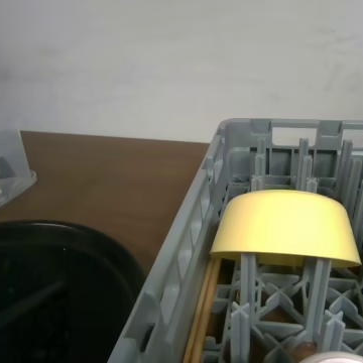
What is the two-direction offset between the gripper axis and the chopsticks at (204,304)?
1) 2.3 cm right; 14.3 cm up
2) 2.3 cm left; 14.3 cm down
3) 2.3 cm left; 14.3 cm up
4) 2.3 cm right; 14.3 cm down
2
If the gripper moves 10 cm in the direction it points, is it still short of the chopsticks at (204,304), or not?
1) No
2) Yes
2
